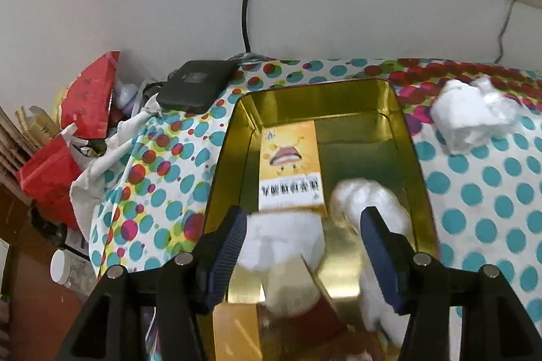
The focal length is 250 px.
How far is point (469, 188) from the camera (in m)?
0.194
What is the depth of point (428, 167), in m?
0.218
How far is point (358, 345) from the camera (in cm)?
10.9
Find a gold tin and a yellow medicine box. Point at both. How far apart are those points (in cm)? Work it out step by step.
Gold tin: at (412, 155), depth ≈ 17.4 cm
Yellow medicine box: at (291, 167), depth ≈ 20.3 cm
Offset across the image ≈ 9.3 cm
Depth offset = 20.3 − 17.4 = 2.9 cm
Straight-line distance = √(offset across the image² + depth offset²) = √(9.3² + 2.9²) = 9.7 cm
